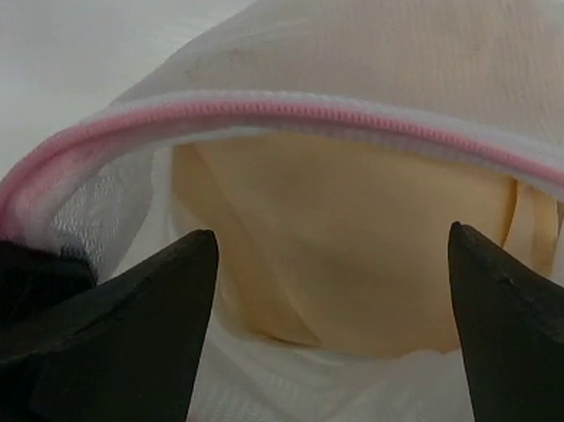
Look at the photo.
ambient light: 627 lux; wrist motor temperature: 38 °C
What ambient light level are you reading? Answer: 627 lux
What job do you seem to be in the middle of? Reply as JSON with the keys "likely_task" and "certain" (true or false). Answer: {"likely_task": "putting a piece of fabric into a mesh bag or taking it out", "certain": false}
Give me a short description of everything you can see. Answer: I'm looking into an open white mesh bag with a pink zip along the edge of its opening. Inside is a smooth piece of tan or peach-coloured fabric. My two dark gripper fingers are spread apart on either side of the view.
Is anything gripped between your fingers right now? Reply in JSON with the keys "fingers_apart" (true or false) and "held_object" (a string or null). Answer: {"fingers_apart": true, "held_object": null}
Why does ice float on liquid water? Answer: Ice floats because it is less dense than liquid water.
How far off is the spot @ (350, 234) from whoever took this picture? [m] Answer: approximately 0.233m
